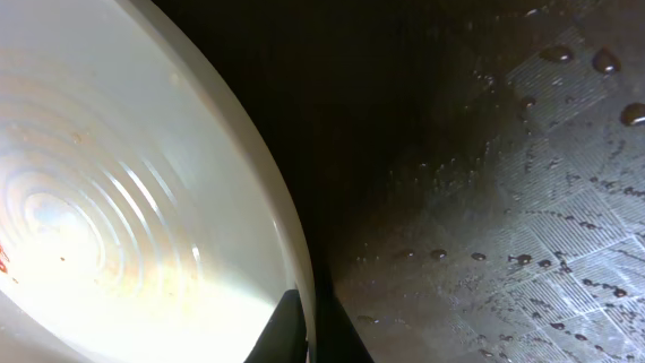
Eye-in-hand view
The camera is separated from the wet brown tray near (517,221) by 7.3 cm.
From the lens, point (43,176) is about 10.8 cm away.
The direct distance between the wet brown tray near (517,221) and point (50,197) works out to 12.9 cm.
The dirty plate near (110,187) is at a depth of 10.1 cm.
The distance from the camera to point (602,141) is 6.2 cm.
